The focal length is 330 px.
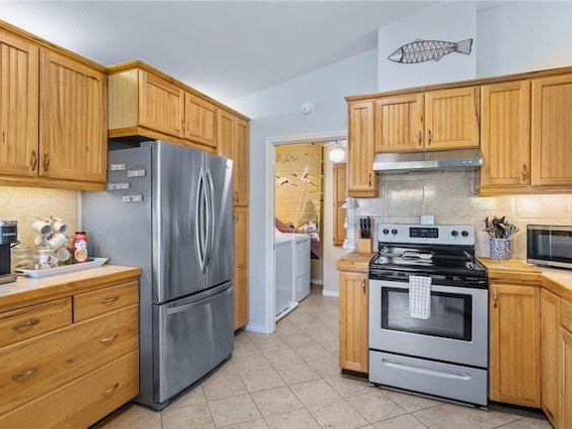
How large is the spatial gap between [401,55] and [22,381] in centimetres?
337

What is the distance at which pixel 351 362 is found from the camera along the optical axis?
2550mm

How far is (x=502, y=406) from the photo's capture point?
7.36ft

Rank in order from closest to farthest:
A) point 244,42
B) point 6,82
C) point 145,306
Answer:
point 6,82 < point 145,306 < point 244,42

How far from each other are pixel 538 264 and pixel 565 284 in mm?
555

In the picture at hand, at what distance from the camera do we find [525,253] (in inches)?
103

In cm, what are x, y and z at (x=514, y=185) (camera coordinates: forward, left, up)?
(241, -163, 21)

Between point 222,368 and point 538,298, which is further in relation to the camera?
point 222,368

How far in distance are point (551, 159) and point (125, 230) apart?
9.69 feet

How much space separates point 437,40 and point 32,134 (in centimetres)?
302

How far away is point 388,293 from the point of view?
2407 millimetres

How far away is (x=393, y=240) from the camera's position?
9.46 ft

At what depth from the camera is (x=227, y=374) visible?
2.62 metres

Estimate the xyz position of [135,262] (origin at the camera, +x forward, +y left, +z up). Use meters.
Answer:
(2.16, 1.00, -0.32)

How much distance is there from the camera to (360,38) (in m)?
2.92

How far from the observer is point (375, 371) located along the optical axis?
2442 millimetres

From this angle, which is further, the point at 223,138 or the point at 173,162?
the point at 223,138

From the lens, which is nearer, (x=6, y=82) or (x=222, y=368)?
(x=6, y=82)

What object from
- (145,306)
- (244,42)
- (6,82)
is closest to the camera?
(6,82)

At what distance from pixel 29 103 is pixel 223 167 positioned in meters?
1.32

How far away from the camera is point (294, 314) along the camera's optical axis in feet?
13.7

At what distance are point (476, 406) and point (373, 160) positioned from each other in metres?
1.88

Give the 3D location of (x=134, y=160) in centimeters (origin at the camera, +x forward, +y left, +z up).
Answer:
(216, 101, 36)
